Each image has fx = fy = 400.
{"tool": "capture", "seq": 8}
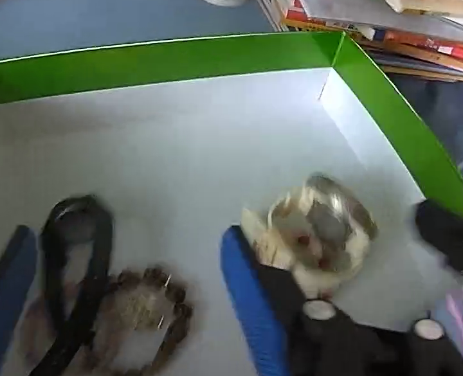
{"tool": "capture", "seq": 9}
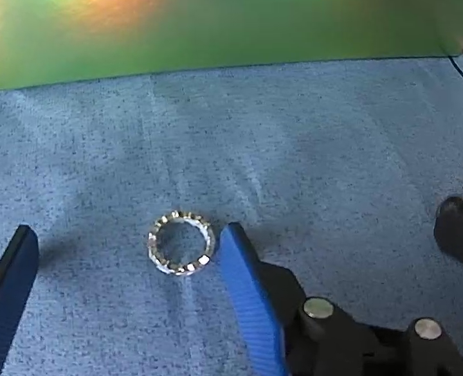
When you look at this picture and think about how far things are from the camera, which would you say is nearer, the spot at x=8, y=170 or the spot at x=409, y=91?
the spot at x=8, y=170
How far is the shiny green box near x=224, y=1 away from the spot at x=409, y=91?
11.5 centimeters
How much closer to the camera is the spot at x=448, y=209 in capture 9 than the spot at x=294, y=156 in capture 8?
14.7 centimeters
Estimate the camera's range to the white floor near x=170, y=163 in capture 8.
26.9 centimeters
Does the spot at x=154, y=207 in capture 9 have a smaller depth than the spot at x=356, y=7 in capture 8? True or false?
true
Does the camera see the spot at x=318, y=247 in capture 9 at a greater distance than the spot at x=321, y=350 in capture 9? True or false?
true
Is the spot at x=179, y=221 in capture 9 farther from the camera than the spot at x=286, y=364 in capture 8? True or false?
true
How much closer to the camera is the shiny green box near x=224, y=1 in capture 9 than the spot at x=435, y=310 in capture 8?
10.0 centimeters
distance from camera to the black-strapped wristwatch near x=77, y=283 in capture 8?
19.9 centimeters
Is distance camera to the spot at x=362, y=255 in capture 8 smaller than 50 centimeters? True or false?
true
